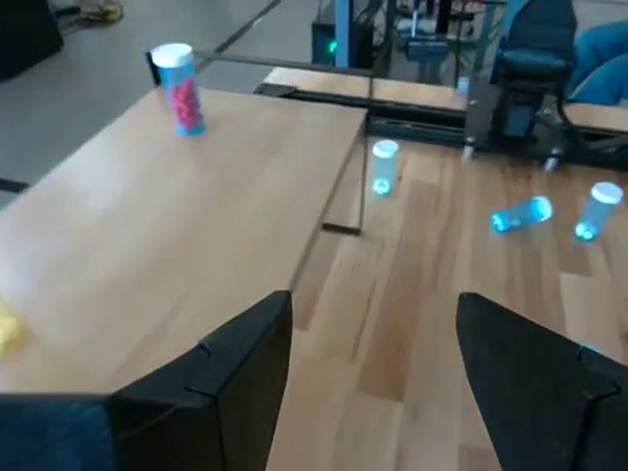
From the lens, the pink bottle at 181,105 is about 12.7 in away.
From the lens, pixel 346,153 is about 12.3 in away.
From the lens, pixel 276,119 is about 13.7 in away.
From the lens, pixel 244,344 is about 2.9 in away.
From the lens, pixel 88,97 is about 102.1 in away.
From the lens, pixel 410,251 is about 17.1 in away.
